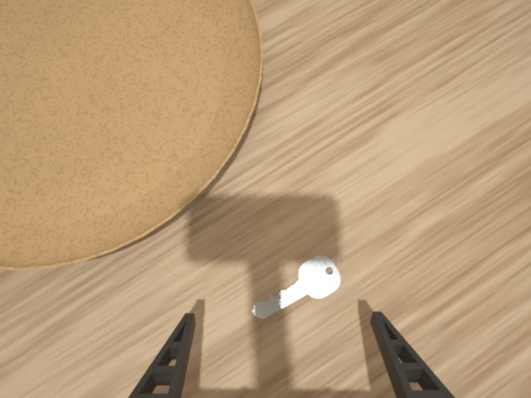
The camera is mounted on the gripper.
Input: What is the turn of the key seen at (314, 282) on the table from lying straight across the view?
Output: 28°
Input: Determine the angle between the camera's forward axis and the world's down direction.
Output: 15°
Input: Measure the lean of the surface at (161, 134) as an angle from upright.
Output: 90°
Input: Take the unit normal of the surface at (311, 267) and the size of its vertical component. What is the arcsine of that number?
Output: 90°
